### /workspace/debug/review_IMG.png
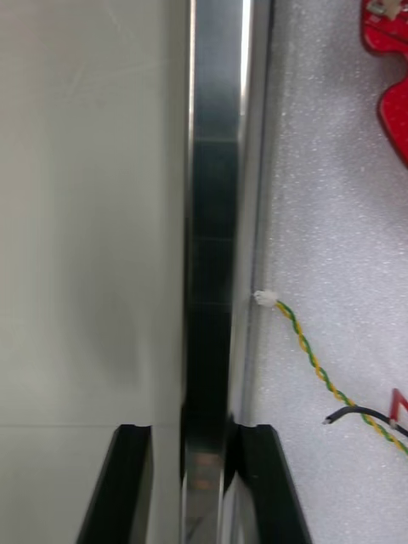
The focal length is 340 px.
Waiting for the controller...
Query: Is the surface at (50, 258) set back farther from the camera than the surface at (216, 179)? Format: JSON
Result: {"estimate": true}
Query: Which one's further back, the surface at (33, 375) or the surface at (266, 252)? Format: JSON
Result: {"estimate": "surface at (33, 375)"}
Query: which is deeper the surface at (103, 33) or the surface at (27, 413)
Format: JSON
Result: {"estimate": "surface at (27, 413)"}
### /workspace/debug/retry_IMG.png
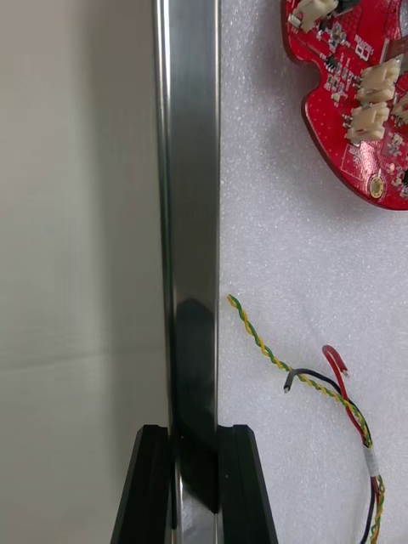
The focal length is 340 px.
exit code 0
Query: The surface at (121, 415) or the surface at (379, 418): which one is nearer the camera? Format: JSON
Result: {"estimate": "surface at (121, 415)"}
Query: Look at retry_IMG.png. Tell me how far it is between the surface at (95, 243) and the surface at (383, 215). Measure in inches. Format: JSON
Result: {"estimate_in": 5.4}
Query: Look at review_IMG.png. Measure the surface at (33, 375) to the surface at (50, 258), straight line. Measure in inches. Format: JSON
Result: {"estimate_in": 1.8}
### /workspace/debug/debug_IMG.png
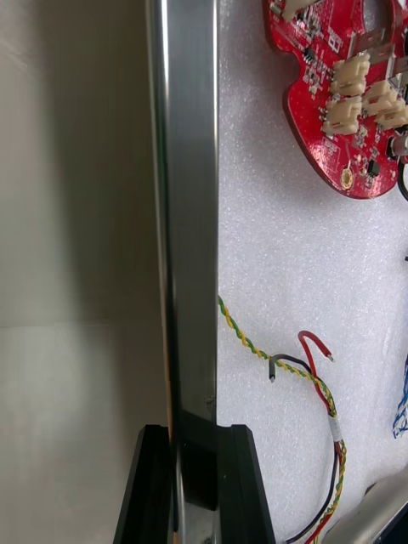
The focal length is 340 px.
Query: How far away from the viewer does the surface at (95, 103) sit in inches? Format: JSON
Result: {"estimate_in": 3.7}
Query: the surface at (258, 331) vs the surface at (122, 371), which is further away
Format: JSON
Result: {"estimate": "surface at (258, 331)"}
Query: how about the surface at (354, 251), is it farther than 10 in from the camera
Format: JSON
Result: {"estimate": false}
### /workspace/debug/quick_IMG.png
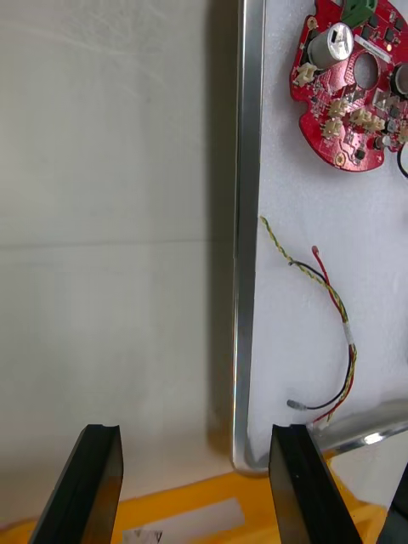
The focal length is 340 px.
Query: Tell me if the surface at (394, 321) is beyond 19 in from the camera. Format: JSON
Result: {"estimate": false}
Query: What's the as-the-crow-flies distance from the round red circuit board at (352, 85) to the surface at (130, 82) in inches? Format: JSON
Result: {"estimate_in": 5.1}
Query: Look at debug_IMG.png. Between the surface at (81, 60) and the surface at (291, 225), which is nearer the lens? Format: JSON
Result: {"estimate": "surface at (81, 60)"}
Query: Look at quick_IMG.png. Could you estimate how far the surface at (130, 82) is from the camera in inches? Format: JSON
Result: {"estimate_in": 6.5}
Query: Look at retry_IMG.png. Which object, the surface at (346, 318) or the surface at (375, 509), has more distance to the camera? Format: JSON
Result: {"estimate": "surface at (375, 509)"}
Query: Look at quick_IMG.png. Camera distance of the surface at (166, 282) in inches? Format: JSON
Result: {"estimate_in": 8.3}
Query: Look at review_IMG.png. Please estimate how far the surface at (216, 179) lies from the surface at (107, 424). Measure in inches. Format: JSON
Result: {"estimate_in": 3.9}
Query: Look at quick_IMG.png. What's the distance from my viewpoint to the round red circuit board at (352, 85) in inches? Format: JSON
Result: {"estimate_in": 7.7}
